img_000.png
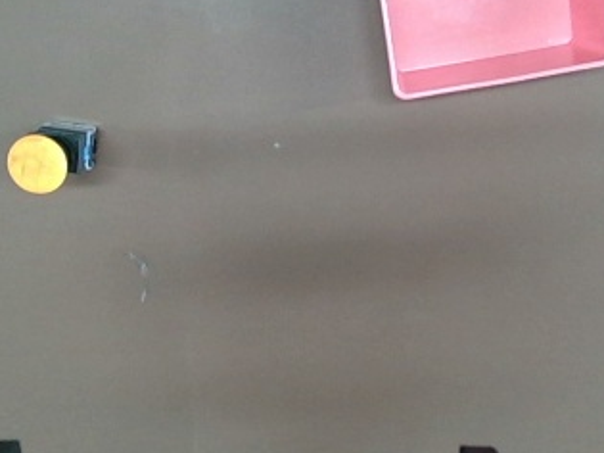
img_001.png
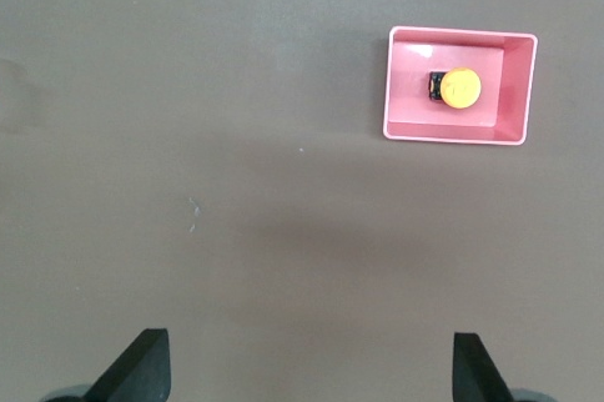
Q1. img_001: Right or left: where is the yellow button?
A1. right

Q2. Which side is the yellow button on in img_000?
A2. left

